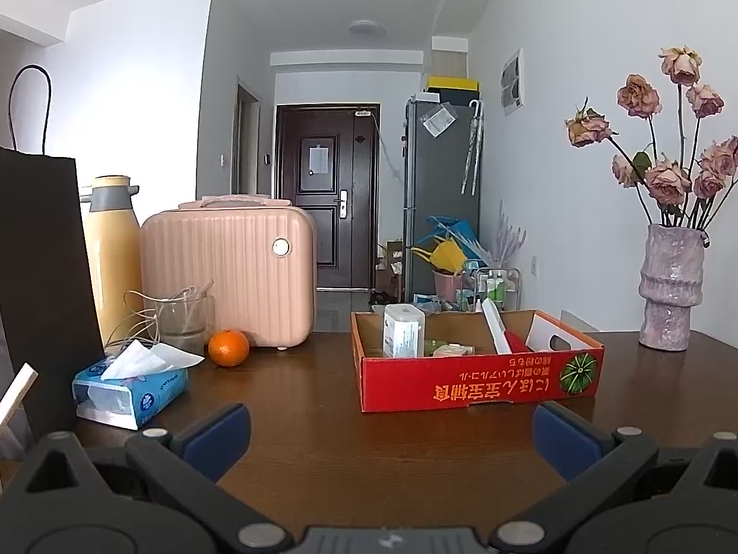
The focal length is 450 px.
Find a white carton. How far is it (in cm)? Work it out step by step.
Pixel: (402, 331)
Edges: (383, 330), (425, 331)
Span in pixels = sqrt((425 - 383)^2 + (331 - 330)^2) = 42 px
Actual span: about 5.5 cm
Depth = focal length * actual span / span in pixels = 450 * 5.5 / 42 = 58.9 cm
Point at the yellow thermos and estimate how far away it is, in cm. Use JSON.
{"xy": [113, 250], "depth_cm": 67.7}
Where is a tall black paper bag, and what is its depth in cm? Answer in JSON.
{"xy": [10, 280], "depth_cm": 32.2}
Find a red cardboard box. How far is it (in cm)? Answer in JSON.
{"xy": [455, 384], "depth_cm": 53.1}
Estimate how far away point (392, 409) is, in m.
0.529
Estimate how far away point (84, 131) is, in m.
2.557
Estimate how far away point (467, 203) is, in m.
3.301
